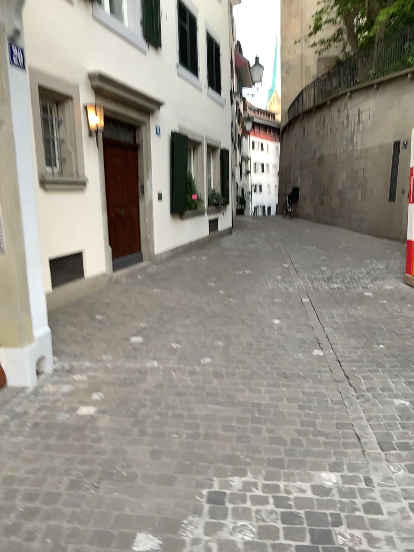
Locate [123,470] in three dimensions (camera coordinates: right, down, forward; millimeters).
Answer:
(-447, 1029, 2418)

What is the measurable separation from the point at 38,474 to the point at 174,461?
705 millimetres

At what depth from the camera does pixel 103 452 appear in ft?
8.42

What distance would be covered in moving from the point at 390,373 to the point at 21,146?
3219 millimetres

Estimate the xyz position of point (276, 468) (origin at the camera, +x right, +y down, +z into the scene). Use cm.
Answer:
(36, 102, 244)

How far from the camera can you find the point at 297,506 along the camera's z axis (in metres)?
2.16

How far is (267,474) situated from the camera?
7.82 ft

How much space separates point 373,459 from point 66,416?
1.86 metres

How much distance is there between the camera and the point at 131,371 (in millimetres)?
3670

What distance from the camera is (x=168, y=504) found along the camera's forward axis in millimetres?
2166

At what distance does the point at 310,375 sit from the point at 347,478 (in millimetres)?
1299

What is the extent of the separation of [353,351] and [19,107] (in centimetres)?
330

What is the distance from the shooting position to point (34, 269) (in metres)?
3.44

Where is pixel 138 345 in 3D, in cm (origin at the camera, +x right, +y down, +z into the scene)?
(-65, 65, 425)

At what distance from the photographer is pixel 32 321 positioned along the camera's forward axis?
345 cm

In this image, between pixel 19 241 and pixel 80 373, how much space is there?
3.67 ft

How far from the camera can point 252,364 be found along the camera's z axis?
12.6 feet

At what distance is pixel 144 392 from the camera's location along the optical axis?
330cm
